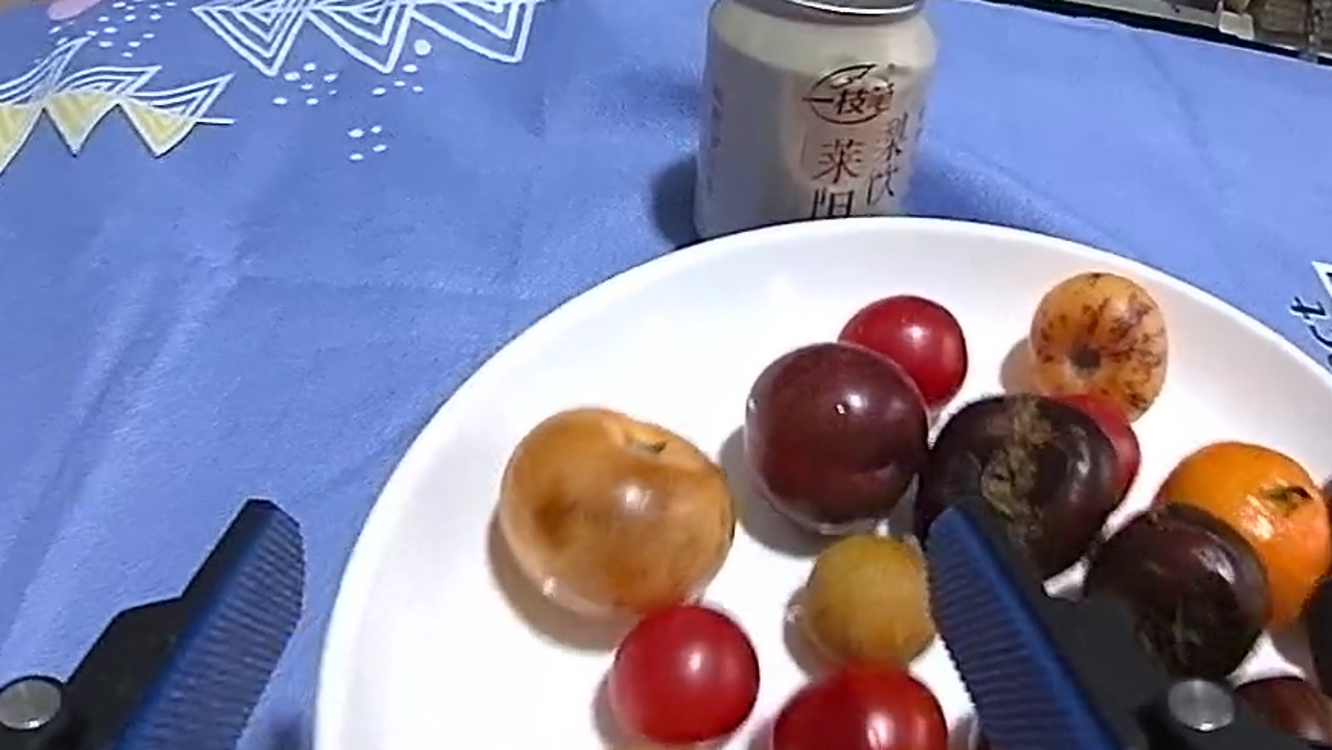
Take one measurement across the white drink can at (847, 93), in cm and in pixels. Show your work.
Physical span ≈ 5.9 cm
Endpoints: (705, 85), (924, 98)
Span in the image = √((924 − 705)² + (98 − 85)²) = 219 px
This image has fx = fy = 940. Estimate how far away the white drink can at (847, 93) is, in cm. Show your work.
Depth = focal length × physical span / span in the image = 940 × 5.9 / 219 = 25.3 cm
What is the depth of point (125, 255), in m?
0.27
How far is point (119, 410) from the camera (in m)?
0.22
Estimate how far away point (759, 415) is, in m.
0.19
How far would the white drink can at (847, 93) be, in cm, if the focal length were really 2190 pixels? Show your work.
Depth = focal length × physical span / span in the image = 2190 × 5.9 / 219 = 59.0 cm
